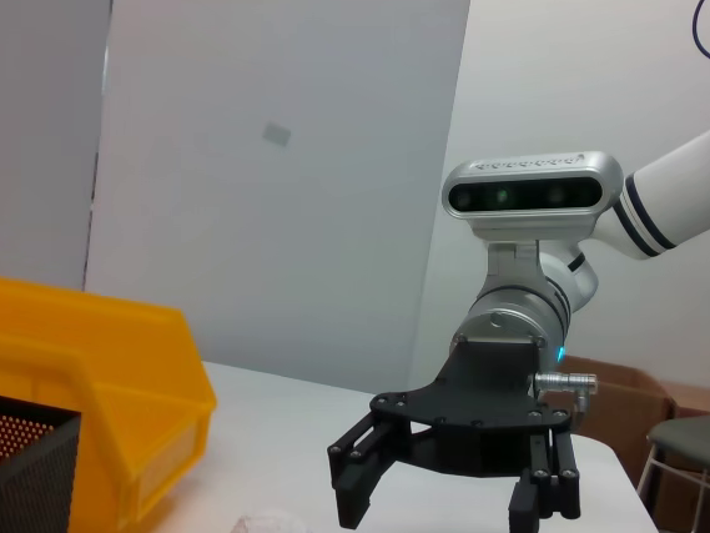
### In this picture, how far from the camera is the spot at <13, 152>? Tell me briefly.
The spot at <13, 152> is at a depth of 704 millimeters.

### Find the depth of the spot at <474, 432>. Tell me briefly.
From the lens, the spot at <474, 432> is about 359 millimeters away.

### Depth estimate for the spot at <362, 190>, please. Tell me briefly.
From the viewpoint of this photo, the spot at <362, 190> is 902 millimeters away.

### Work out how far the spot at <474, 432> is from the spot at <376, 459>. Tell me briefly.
Straight-line distance, the spot at <474, 432> to the spot at <376, 459>: 52 millimeters.

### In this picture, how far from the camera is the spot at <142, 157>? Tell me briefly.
In camera coordinates, the spot at <142, 157> has a depth of 871 millimeters.

